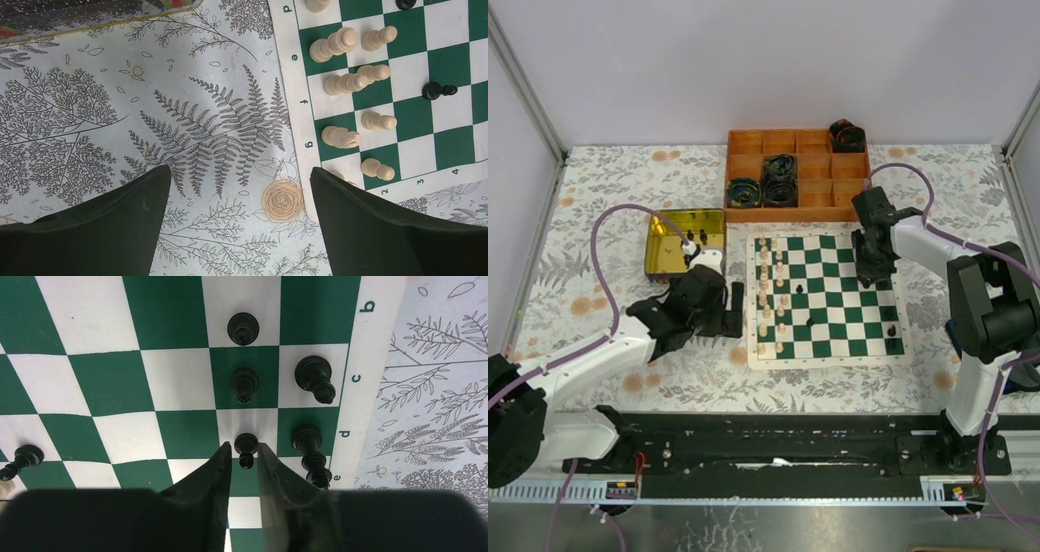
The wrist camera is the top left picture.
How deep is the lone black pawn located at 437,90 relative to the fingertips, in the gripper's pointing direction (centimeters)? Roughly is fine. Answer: 9 centimeters
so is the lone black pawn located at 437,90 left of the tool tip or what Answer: no
